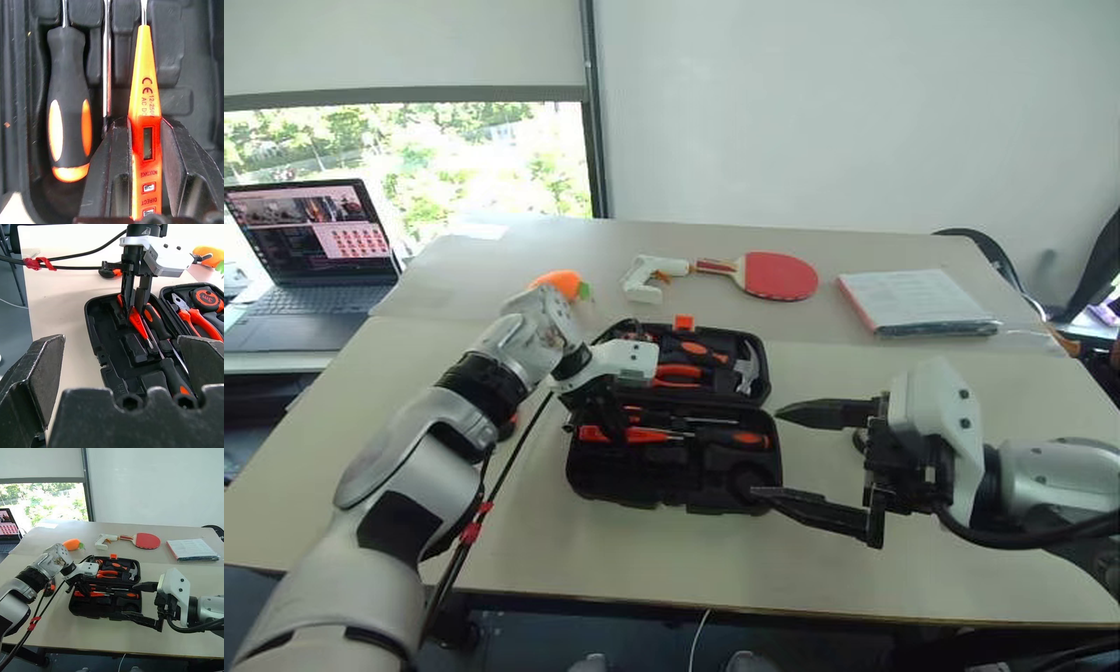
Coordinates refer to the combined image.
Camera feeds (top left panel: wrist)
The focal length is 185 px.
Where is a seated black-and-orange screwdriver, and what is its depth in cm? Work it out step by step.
Pixel: (68, 126)
Edges: (48, 91), (87, 90)
Size in pixels = sqrt((87 - 48)^2 + (91 - 90)^2) = 39 px
Real size ≈ 2.0 cm
Distance from the camera = focal length * real size / size in pixels = 185 * 2.0 / 39 = 9.5 cm
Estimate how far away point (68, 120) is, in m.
0.090
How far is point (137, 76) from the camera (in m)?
0.096
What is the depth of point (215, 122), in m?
0.127
